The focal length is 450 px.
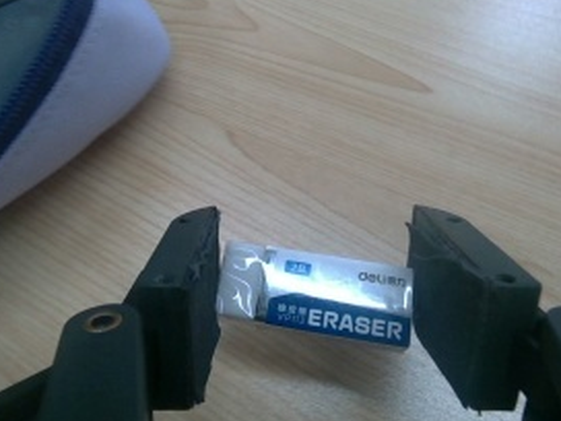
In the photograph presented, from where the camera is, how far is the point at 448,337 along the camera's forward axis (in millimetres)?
81

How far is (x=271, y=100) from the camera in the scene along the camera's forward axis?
164 millimetres

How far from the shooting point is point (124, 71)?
0.134 m

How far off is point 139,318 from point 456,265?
2.10 inches

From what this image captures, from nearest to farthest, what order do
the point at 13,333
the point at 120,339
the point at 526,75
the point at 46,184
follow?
the point at 120,339 → the point at 13,333 → the point at 46,184 → the point at 526,75

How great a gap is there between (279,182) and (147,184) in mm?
43

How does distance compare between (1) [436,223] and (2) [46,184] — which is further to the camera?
(2) [46,184]

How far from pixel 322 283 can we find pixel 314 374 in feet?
0.160

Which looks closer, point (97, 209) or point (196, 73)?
point (97, 209)

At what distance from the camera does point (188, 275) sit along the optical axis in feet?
0.238

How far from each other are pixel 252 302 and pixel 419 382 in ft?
0.209

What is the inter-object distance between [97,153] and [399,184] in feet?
0.335

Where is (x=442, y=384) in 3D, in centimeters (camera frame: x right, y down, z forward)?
(4.3, 4.6, 11.9)

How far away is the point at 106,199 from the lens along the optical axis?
145 mm

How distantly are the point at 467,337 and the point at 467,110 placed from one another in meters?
0.110

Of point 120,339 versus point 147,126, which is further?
point 147,126

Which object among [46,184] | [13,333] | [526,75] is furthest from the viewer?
[526,75]

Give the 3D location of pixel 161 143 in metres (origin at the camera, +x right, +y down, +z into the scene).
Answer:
(-0.041, -0.023, 0.155)

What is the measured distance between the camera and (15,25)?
0.170 meters

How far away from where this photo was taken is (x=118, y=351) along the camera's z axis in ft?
0.197

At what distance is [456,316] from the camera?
0.078 meters

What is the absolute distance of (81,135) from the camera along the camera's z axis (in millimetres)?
131

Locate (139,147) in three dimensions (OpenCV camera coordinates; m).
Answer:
(-0.049, -0.022, 0.154)
